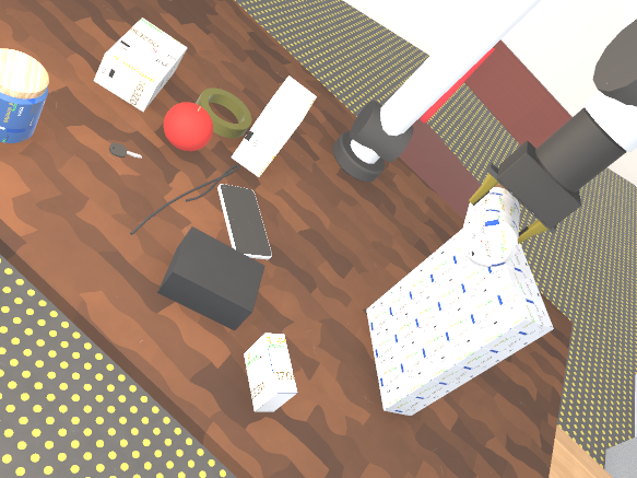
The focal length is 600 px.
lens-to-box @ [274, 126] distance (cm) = 103.0
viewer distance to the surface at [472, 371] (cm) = 85.6
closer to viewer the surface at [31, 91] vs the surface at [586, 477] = surface at [31, 91]
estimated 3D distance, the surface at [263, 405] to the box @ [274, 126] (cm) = 47.9
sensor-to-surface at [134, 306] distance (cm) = 79.6
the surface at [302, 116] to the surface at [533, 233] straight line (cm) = 46.8
